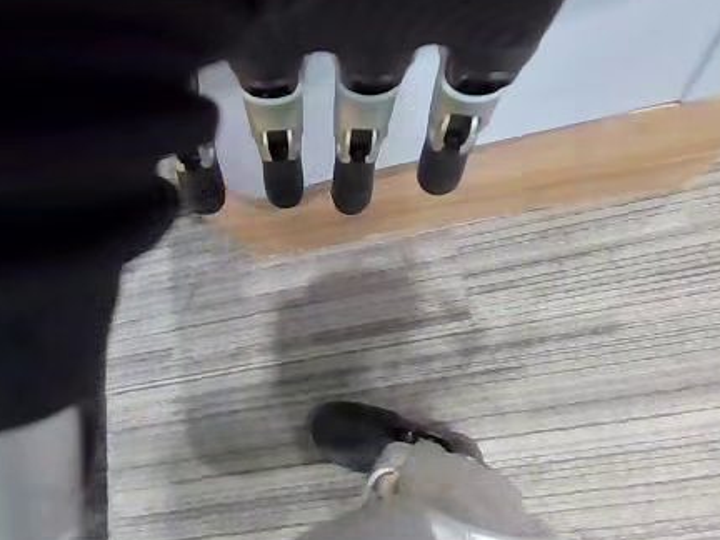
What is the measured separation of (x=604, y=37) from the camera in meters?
0.346

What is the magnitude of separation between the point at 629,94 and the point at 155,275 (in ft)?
1.771

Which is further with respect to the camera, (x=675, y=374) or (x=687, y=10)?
(x=675, y=374)

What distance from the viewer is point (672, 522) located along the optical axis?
1.759 feet

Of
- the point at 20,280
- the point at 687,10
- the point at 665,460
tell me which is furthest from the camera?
the point at 665,460

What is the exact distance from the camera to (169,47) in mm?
61

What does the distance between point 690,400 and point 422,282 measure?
0.274 m

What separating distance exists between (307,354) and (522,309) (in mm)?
240

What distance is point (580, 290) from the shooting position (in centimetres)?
59.2

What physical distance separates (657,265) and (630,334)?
76mm

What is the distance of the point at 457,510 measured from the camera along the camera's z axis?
0.911 ft

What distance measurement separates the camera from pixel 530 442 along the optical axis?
56.4cm

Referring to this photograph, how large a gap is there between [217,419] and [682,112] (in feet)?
1.771

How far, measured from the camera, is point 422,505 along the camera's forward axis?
0.277 m

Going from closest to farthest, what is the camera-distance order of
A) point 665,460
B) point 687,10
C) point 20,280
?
1. point 20,280
2. point 687,10
3. point 665,460

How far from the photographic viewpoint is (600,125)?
46.3cm

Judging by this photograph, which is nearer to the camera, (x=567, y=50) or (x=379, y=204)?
(x=567, y=50)

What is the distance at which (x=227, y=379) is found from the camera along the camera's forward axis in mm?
618

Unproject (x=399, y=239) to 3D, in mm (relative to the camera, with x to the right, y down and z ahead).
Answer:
(44, -36, 630)

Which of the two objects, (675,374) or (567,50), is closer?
(567,50)

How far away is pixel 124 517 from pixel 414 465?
0.455 meters

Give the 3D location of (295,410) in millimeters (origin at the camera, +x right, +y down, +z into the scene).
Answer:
(-75, 163, 600)

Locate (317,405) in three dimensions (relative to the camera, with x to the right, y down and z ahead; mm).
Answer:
(-49, 155, 598)
